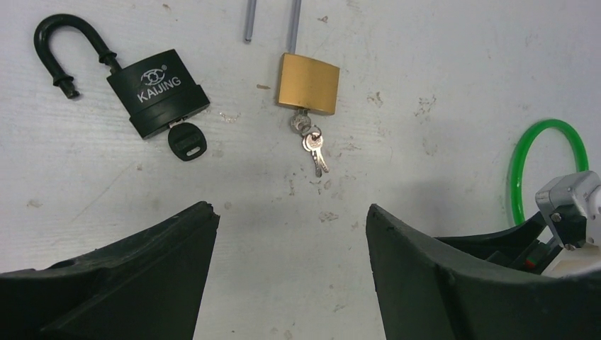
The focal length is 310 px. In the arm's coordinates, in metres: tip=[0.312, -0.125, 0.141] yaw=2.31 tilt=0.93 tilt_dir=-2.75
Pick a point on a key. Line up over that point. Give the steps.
Key: pixel (314, 138)
Going straight down, the gripper lands at: (232, 187)
Offset right in the image ≈ 0.076 m
Offset up in the image ≈ 0.045 m
Image right, in the arm's axes = (cos(yaw), sin(yaw)) = (cos(2.31), sin(2.31)) = (-0.674, 0.739)
Image up, in the arm's axes = (-sin(yaw), cos(yaw)) = (-0.739, -0.674)
Move = offset right · image right + offset up · image up = 0.076 · (-0.674, 0.739) + 0.045 · (-0.739, -0.674) = (-0.084, 0.026) m
New position = tip + move = (0.312, -0.125) + (-0.084, 0.026) = (0.228, -0.099) m
Length of the move = √((-0.084)² + 0.026²) = 0.088 m
Lined up already (within 0.02 m)? 0.088 ≥ 0.02, so no
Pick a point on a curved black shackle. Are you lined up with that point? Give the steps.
Curved black shackle: pixel (59, 20)
Going straight down, the gripper lands at: (232, 187)
Offset right in the image ≈ -0.122 m
Offset up in the image ≈ 0.119 m
Image right, in the arm's axes = (cos(yaw), sin(yaw)) = (cos(2.31), sin(2.31)) = (-0.674, 0.739)
Image up, in the arm's axes = (-sin(yaw), cos(yaw)) = (-0.739, -0.674)
Move = offset right · image right + offset up · image up = -0.122 · (-0.674, 0.739) + 0.119 · (-0.739, -0.674) = (-0.006, -0.170) m
New position = tip + move = (0.312, -0.125) + (-0.006, -0.170) = (0.306, -0.295) m
Length of the move = √((-0.006)² + (-0.170)²) = 0.170 m
Lined up (within 0.02 m)? 0.170 ≥ 0.02, so no
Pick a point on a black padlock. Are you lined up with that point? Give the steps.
Black padlock: pixel (161, 95)
Going straight down, the gripper lands at: (232, 187)
Offset right in the image ≈ -0.056 m
Offset up in the image ≈ 0.070 m
Image right, in the arm's axes = (cos(yaw), sin(yaw)) = (cos(2.31), sin(2.31)) = (-0.674, 0.739)
Image up, in the arm's axes = (-sin(yaw), cos(yaw)) = (-0.739, -0.674)
Move = offset right · image right + offset up · image up = -0.056 · (-0.674, 0.739) + 0.070 · (-0.739, -0.674) = (-0.014, -0.089) m
New position = tip + move = (0.312, -0.125) + (-0.014, -0.089) = (0.298, -0.214) m
Length of the move = √((-0.014)² + (-0.089)²) = 0.090 m
Lined up (within 0.02 m)? 0.090 ≥ 0.02, so no
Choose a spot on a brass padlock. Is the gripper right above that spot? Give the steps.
Brass padlock: pixel (310, 76)
Going straight down, the gripper lands at: (232, 187)
Offset right in the image ≈ 0.066 m
Offset up in the image ≈ 0.101 m
Image right, in the arm's axes = (cos(yaw), sin(yaw)) = (cos(2.31), sin(2.31)) = (-0.674, 0.739)
Image up, in the arm's axes = (-sin(yaw), cos(yaw)) = (-0.739, -0.674)
Move = offset right · image right + offset up · image up = 0.066 · (-0.674, 0.739) + 0.101 · (-0.739, -0.674) = (-0.119, -0.019) m
New position = tip + move = (0.312, -0.125) + (-0.119, -0.019) = (0.193, -0.144) m
Length of the move = √((-0.119)² + (-0.019)²) = 0.121 m
Lined up (within 0.02 m)? 0.121 ≥ 0.02, so no
